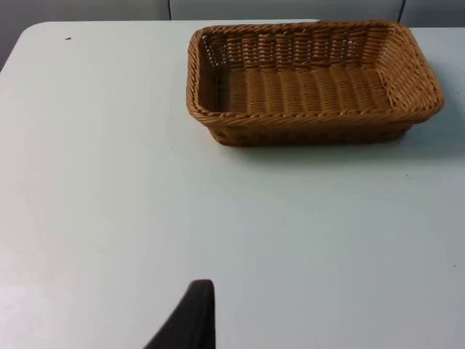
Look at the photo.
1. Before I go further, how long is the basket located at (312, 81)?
Approximately 298 millimetres.
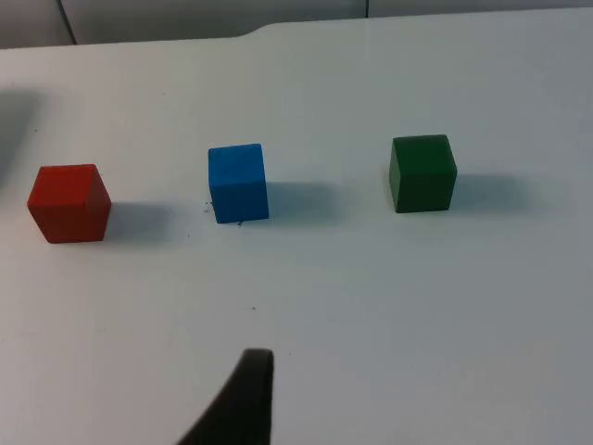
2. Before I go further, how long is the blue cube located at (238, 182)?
Approximately 69 millimetres.
